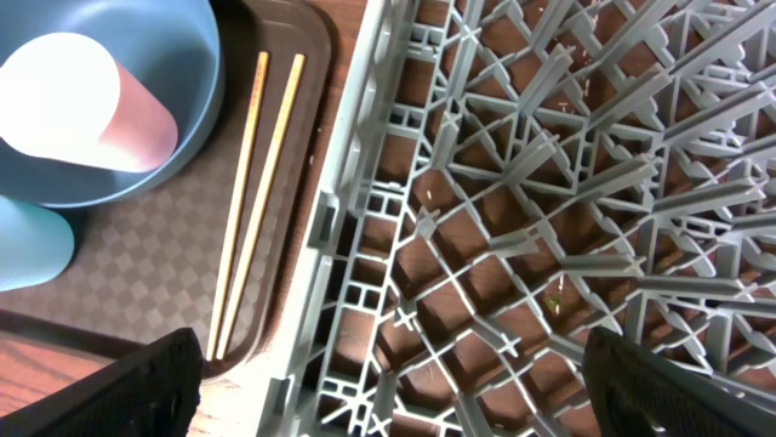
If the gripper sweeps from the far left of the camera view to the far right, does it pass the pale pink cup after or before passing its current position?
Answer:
before
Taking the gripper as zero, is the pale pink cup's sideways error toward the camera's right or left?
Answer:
left
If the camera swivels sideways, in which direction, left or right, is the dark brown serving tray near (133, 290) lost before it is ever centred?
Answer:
right
